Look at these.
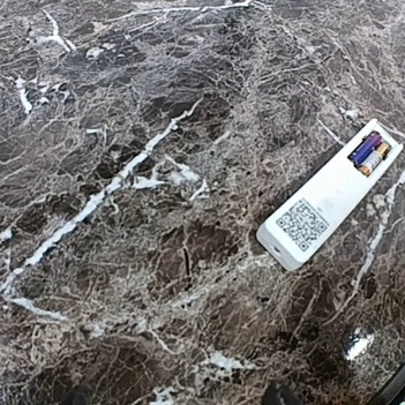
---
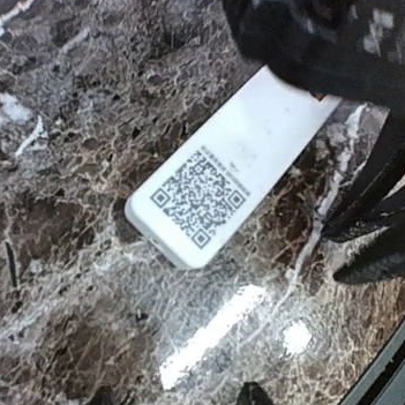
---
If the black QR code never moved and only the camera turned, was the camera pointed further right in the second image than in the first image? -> yes
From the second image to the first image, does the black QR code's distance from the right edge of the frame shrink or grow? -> shrink
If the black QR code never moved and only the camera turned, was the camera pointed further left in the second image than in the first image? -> no
